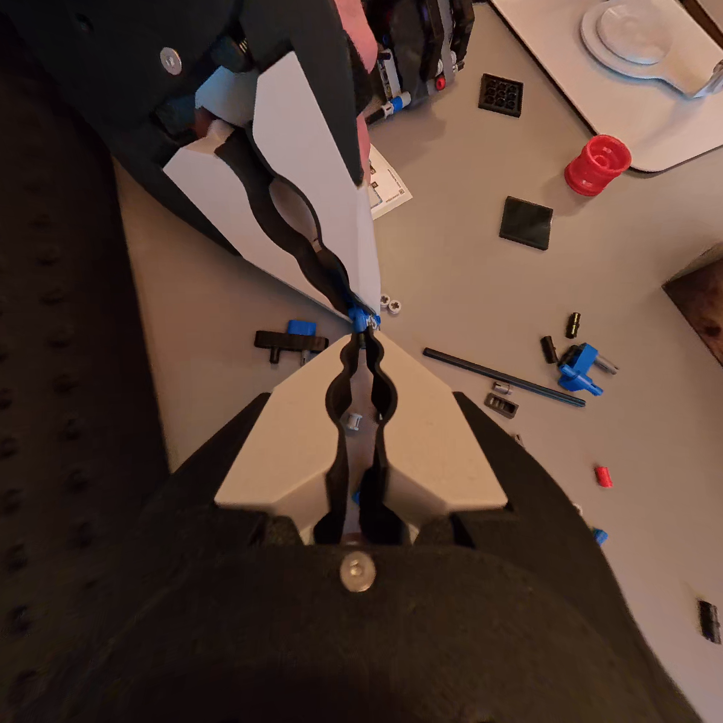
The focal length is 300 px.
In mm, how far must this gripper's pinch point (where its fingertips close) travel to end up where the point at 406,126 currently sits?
166

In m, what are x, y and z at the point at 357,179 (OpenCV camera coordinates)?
(-0.002, -0.065, 0.108)

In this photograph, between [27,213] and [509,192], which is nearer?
[27,213]

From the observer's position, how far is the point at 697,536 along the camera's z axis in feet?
0.53

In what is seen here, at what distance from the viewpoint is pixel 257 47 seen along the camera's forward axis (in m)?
0.09

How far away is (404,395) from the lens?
0.303 ft

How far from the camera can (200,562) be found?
0.05 metres

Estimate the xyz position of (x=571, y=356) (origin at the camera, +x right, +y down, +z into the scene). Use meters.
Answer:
(0.122, -0.003, 0.176)

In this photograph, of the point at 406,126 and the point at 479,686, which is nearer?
the point at 479,686

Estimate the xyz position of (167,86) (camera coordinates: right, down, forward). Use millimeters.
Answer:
(-59, -84, 93)

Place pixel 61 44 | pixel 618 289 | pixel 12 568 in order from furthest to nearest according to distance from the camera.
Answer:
pixel 618 289 → pixel 12 568 → pixel 61 44

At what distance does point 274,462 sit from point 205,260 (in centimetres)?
15.0

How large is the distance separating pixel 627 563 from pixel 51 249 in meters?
0.33

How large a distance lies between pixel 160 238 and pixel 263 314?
7.7 cm

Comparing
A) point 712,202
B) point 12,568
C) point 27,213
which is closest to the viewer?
point 12,568

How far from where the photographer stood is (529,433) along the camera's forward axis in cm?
16.7

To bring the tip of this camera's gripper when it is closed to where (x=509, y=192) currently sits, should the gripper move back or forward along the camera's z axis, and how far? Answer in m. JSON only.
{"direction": "forward", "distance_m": 0.055}

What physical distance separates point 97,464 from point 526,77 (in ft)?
1.23

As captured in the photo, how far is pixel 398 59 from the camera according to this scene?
0.642 ft

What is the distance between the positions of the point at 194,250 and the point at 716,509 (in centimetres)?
32.5

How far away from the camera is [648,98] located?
238mm

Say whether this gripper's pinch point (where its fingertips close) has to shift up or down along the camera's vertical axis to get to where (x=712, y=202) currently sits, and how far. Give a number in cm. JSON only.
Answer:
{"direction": "up", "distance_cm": 10.2}

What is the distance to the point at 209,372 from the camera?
0.16 meters

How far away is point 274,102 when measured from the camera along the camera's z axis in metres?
0.10

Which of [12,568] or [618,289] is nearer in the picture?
[12,568]

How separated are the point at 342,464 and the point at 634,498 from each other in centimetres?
18.3

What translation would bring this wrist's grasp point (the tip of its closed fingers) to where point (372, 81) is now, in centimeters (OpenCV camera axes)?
(0.8, -18.7, 6.7)
